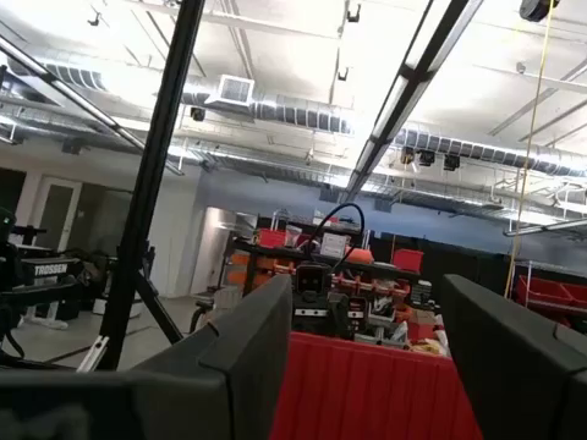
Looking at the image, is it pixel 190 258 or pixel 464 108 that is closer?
pixel 464 108

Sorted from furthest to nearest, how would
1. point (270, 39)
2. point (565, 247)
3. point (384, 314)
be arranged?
point (565, 247), point (270, 39), point (384, 314)

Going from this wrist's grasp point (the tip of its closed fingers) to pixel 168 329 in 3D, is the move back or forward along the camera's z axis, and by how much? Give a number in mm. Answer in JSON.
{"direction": "forward", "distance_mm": 660}

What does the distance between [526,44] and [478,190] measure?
2474 mm

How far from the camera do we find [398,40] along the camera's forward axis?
10.487 feet

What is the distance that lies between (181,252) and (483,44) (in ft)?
14.98

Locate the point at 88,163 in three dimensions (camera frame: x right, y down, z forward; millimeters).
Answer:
(-2855, -795, 5809)

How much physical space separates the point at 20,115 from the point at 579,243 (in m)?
7.60

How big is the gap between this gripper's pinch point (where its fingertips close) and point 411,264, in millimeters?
2471

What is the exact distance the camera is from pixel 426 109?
395.7cm

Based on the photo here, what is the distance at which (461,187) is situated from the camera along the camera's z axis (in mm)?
5048

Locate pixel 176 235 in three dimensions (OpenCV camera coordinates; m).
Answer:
(-1.661, 0.223, 5.862)

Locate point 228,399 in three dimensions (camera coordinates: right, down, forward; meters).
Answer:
(-0.009, 0.026, 0.059)

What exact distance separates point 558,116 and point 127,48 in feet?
13.86

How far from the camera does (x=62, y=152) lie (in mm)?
5816

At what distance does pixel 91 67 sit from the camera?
4056mm

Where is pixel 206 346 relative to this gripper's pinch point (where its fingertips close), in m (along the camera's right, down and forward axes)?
(-0.034, 0.001, -0.041)

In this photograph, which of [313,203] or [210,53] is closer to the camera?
[210,53]

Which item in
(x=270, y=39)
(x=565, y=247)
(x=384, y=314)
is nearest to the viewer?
(x=384, y=314)

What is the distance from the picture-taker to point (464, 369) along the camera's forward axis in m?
0.09

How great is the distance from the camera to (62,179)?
18.935ft

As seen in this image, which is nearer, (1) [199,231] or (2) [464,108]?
(2) [464,108]

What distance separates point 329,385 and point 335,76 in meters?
3.71

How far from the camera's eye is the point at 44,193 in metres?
5.74

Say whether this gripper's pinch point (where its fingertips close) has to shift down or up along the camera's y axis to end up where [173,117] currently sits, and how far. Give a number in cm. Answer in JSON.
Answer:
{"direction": "up", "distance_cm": 22.5}

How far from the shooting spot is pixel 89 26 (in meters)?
3.76

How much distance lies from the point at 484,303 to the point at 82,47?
4844mm
